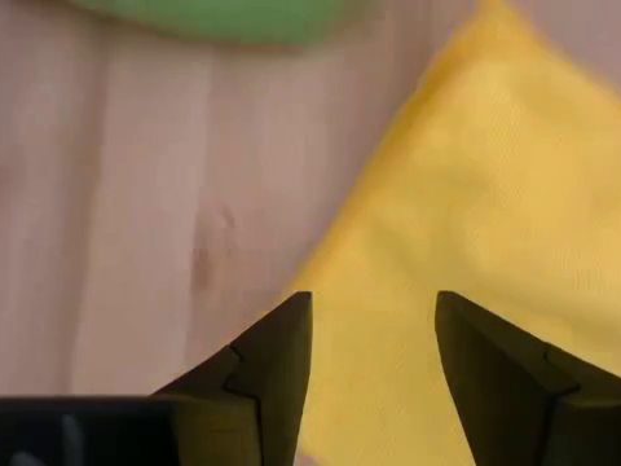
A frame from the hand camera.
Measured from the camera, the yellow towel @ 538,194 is 7 in away.
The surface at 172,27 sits 7 in from the camera.
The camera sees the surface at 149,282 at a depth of 7 in.
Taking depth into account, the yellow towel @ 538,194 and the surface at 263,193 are 5 in apart.
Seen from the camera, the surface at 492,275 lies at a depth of 7 in.
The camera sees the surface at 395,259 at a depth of 7 in.
